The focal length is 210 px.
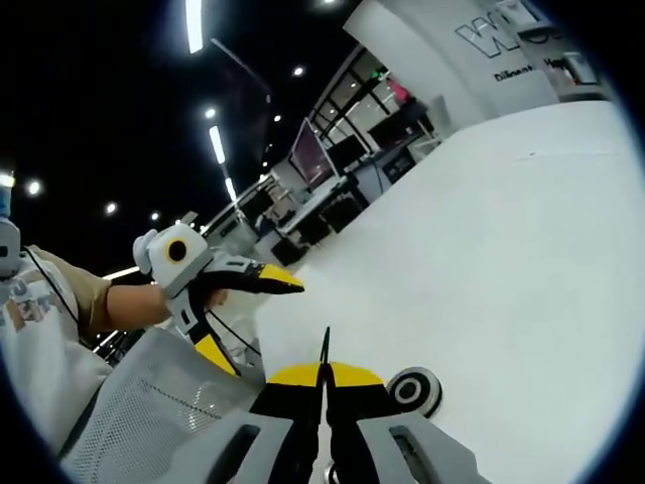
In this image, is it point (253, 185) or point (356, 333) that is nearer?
point (356, 333)

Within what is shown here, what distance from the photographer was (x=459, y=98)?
128.7cm

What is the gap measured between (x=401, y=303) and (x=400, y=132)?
2.73 meters

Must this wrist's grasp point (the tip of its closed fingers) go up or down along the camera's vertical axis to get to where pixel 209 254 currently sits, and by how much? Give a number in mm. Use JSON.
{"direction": "up", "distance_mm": 64}

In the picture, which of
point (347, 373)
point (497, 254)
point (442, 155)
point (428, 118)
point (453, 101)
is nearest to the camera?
point (347, 373)

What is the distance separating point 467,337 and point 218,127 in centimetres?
301.0

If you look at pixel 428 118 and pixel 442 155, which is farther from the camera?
pixel 428 118

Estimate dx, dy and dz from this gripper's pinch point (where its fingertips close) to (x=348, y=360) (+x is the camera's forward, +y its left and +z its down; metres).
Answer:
(0.080, -0.020, 0.048)

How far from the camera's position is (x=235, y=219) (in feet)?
13.68

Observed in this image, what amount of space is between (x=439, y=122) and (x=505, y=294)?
2.25 metres

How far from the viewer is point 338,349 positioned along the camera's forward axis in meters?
0.23

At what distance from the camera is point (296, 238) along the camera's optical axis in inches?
148.45

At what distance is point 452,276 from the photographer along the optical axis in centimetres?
20.0

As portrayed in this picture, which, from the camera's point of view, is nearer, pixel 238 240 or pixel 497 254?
pixel 497 254

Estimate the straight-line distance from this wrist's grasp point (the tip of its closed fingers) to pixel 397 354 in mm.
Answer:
82

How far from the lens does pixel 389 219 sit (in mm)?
450

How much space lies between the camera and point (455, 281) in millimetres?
192

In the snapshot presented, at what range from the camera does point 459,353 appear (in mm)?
130

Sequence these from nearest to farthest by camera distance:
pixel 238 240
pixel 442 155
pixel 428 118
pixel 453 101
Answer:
pixel 442 155, pixel 453 101, pixel 428 118, pixel 238 240

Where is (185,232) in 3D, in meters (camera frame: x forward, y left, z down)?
(0.204, 0.158, -0.027)

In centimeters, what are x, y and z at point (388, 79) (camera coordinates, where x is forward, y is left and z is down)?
(167.5, -70.2, -196.5)

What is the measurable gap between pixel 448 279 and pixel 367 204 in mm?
632

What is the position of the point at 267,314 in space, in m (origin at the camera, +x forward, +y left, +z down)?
(0.459, 0.131, 0.131)

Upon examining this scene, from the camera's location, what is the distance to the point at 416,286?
0.23 m

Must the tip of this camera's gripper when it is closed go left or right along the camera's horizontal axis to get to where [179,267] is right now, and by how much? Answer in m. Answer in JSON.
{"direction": "left", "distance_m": 0.166}

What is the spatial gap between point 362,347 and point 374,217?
384mm

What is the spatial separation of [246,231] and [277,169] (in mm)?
1503
